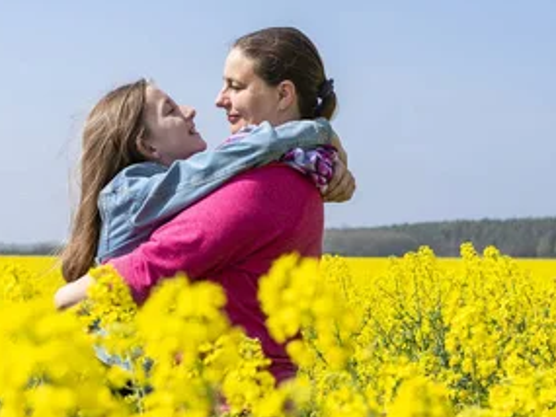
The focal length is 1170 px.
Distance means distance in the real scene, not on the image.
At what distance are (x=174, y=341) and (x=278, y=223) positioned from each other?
2.01 metres

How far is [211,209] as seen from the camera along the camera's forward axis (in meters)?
3.99

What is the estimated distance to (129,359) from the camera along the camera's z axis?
3302 mm

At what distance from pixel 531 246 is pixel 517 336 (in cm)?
2512

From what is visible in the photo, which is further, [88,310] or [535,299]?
[535,299]

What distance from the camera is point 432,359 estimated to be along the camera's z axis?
222 inches

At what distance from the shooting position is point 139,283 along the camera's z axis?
12.9 ft

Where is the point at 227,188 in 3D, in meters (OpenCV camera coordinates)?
(-0.18, -0.07, 4.04)

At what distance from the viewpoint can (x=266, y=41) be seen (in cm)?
445

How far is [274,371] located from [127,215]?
77 cm

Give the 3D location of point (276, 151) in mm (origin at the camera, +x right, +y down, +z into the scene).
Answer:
(-7, -199, 4041)

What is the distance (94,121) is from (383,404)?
5.30ft

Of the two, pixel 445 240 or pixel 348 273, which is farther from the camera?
pixel 445 240

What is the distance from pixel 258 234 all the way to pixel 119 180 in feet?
1.96

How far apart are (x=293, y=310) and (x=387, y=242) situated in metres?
25.8

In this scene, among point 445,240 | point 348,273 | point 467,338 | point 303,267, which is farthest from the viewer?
point 445,240

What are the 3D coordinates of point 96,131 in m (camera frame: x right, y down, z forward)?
(-0.71, -0.30, 4.52)

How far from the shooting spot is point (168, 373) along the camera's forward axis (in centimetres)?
256

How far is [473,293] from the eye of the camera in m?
8.85

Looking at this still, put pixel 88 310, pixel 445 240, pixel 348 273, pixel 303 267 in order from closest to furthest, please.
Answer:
pixel 303 267 → pixel 88 310 → pixel 348 273 → pixel 445 240

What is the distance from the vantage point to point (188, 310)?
7.21ft

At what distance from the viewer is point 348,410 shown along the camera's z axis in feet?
9.00

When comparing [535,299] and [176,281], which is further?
[535,299]
